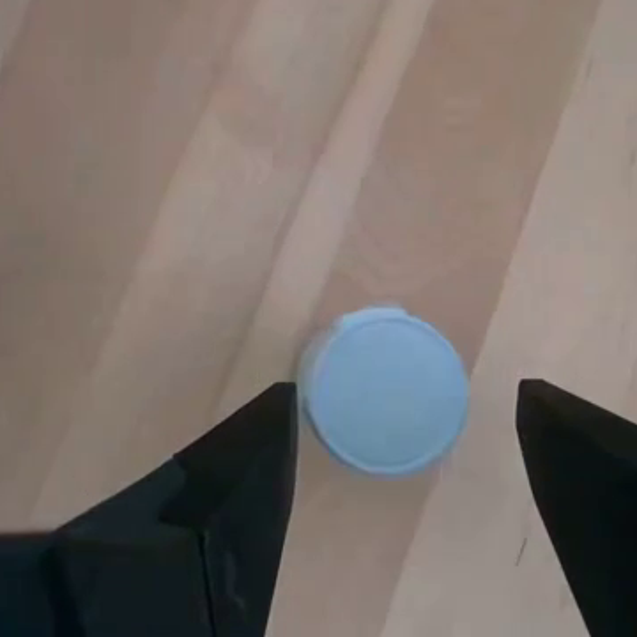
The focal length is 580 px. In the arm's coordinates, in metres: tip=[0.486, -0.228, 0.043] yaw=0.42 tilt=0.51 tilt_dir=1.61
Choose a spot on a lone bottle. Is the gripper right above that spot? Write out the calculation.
Lone bottle: at (384, 390)
Where the gripper would land: (408, 418)
Error right in the picture ≈ -0.009 m
Error up in the picture ≈ 0.005 m
Picture right, in the arm's axes = (cos(yaw), sin(yaw)) = (cos(0.42), sin(0.42)) = (0.913, 0.408)
Picture up, in the arm's axes = (-sin(yaw), cos(yaw)) = (-0.408, 0.913)
Move = error right * picture right + error up * picture up = -0.009 * (0.913, 0.408) + 0.005 * (-0.408, 0.913) = (-0.010, 0.001) m
New position = tip + move = (0.486, -0.228) + (-0.010, 0.001) = (0.476, -0.227) m
Length of the move = sqrt((-0.010)^2 + 0.001^2) = 0.010 m
Lined up (within 0.02 m)? 0.010 < 0.02, so yes
